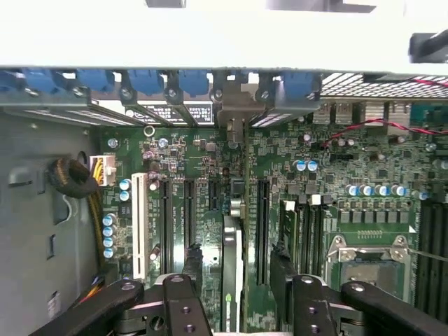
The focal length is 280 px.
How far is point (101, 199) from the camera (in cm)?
22.8
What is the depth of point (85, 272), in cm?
21.7
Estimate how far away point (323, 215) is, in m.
0.236
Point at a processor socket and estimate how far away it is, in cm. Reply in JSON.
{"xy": [367, 269], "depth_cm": 23.9}
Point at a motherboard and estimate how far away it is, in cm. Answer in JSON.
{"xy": [294, 190], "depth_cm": 23.1}
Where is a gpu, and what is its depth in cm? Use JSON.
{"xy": [232, 241], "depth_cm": 16.8}
